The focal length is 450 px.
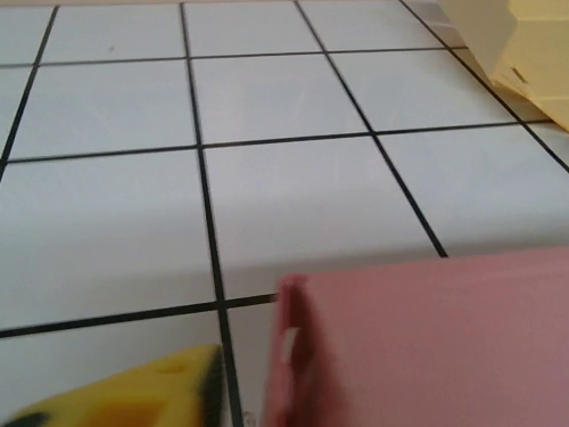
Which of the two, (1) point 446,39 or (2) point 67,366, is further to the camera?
(1) point 446,39

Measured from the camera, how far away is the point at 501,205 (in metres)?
0.23

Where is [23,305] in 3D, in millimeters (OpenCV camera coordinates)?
(-100, 35, 169)

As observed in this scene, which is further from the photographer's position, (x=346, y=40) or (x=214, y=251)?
(x=346, y=40)

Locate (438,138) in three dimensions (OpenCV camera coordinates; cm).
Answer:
(9.0, -4.4, 26.4)

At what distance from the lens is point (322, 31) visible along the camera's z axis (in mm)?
354

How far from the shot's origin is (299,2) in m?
0.39

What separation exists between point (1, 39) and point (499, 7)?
1.093ft

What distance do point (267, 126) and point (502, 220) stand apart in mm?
133

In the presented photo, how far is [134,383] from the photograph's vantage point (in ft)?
0.24

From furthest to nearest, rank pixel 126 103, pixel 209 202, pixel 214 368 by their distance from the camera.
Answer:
pixel 126 103 > pixel 209 202 > pixel 214 368

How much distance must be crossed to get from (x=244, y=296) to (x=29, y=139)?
0.501 feet

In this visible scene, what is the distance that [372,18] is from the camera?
378 mm

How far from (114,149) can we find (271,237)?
3.99 inches

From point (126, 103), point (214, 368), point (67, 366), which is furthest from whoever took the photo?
point (126, 103)

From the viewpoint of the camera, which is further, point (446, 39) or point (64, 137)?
point (446, 39)

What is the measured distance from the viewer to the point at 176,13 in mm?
359

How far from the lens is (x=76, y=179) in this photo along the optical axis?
218mm

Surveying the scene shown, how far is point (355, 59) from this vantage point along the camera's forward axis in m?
0.32

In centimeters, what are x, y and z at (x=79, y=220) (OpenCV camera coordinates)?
(-9.3, 0.3, 20.0)

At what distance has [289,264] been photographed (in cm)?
19.2

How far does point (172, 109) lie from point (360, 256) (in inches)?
5.68

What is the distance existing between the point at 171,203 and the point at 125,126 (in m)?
0.07
